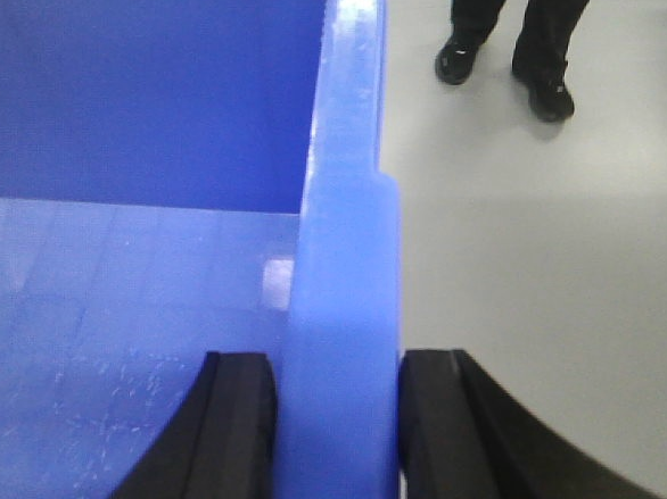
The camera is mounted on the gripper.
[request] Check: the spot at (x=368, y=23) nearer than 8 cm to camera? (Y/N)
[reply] N
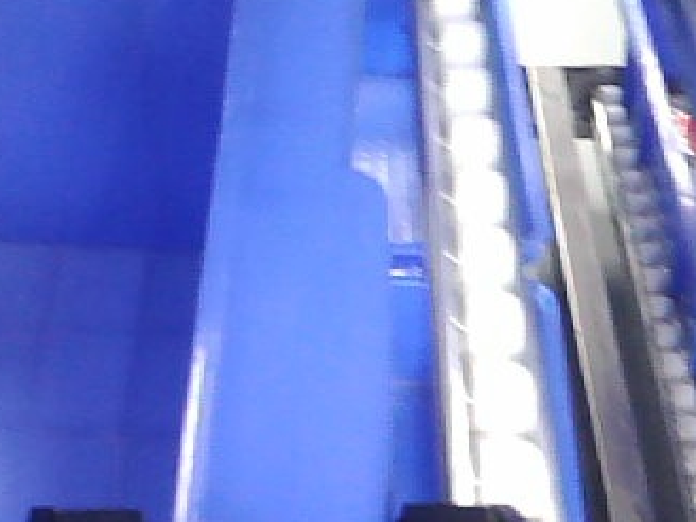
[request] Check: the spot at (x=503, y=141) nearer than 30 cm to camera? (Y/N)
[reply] N
